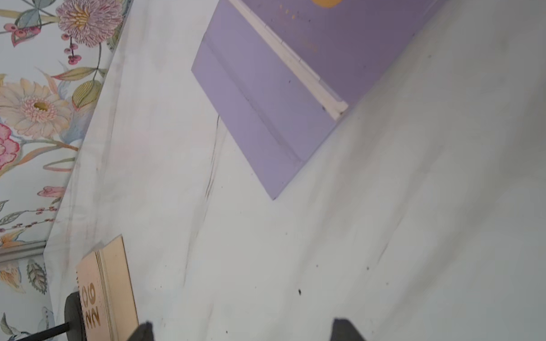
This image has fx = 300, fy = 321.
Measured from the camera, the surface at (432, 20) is 163 mm away.
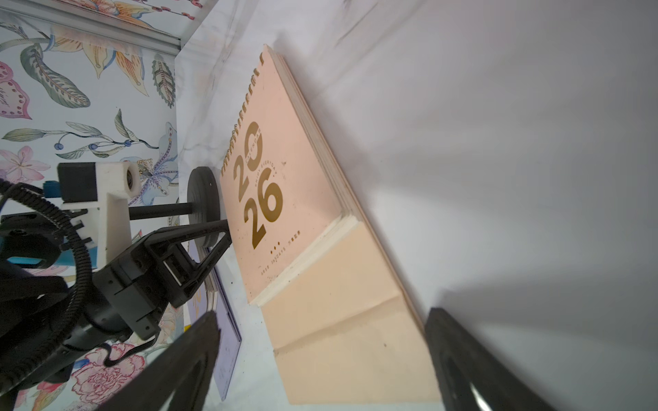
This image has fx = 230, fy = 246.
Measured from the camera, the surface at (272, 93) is 151 mm away.
